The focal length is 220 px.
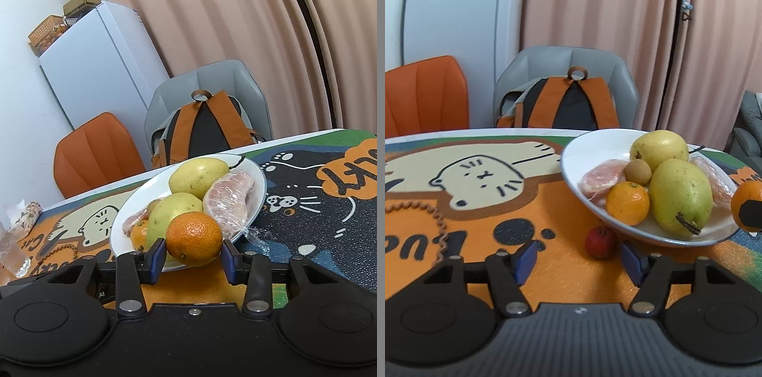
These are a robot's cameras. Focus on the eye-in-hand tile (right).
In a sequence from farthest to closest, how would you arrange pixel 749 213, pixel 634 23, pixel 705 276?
pixel 634 23 → pixel 749 213 → pixel 705 276

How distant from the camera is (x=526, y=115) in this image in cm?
55.3

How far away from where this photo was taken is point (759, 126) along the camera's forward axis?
1.301m

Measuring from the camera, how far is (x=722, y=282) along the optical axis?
0.068 metres

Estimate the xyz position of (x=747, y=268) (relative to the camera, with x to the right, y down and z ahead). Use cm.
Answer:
(17.7, 8.1, 15.4)

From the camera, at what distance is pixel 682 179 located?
0.156 meters

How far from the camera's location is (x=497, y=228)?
0.594 ft

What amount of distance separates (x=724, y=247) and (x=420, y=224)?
30.8cm

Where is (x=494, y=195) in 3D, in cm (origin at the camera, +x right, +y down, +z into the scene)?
(-8.3, 0.7, 21.6)

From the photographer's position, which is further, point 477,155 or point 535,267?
point 477,155

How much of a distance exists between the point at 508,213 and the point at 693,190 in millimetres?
164

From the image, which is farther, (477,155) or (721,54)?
(721,54)

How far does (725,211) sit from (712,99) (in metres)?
1.662

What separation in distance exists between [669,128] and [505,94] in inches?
49.89

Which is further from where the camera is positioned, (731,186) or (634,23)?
(634,23)

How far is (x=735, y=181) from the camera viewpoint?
11.57 inches

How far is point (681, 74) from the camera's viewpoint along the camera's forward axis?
1.220 metres

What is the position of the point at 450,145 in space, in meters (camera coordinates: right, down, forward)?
(-0.198, -0.070, 0.303)

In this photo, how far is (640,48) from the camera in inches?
45.27

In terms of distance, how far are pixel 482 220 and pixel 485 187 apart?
0.052m

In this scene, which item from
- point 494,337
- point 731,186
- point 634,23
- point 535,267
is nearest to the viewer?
point 494,337

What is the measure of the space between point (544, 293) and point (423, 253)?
11.1 cm

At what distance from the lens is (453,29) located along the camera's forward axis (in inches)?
24.37
